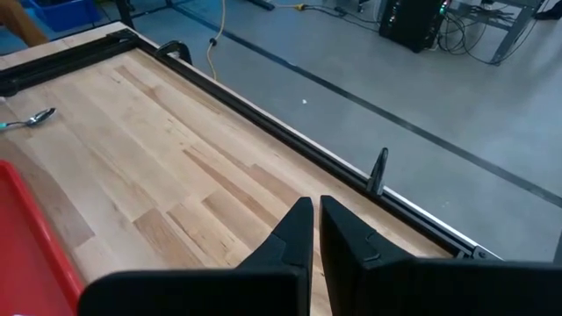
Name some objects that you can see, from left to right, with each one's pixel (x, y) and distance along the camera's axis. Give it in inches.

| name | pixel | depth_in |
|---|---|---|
| red plastic tray | [37, 277] | 14.0 |
| metal spoon | [40, 117] | 21.5 |
| black computer tower | [414, 25] | 97.5 |

